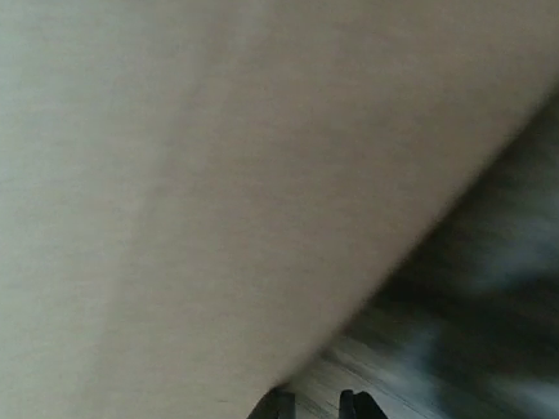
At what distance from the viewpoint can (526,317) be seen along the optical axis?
80 millimetres

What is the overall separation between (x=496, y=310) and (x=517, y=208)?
0.059 ft

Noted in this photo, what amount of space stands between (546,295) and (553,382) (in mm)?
14

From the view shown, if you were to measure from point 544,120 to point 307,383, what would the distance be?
84 mm

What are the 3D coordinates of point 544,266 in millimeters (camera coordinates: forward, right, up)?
(77, 42, -9)

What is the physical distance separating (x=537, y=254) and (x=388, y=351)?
0.129 feet

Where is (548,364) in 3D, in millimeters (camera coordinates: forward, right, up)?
(77, 43, -25)

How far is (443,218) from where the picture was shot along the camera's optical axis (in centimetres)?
9.3

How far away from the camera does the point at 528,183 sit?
0.260 ft

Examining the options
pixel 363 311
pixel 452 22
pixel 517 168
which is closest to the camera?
pixel 452 22

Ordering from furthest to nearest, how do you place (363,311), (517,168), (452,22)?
(363,311) > (517,168) > (452,22)

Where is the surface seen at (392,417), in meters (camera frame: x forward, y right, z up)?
(0.104, 0.024, -0.044)

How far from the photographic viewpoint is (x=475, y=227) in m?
0.09

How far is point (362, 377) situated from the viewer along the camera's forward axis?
0.363ft

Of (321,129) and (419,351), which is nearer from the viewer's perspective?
(321,129)

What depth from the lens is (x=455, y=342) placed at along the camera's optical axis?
0.09 m

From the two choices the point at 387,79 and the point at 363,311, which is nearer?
the point at 387,79

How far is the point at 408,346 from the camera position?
0.10 metres

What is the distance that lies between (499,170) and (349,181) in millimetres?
29

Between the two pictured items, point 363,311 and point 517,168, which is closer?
point 517,168

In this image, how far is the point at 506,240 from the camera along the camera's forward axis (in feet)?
0.27

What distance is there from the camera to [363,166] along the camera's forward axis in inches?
2.84
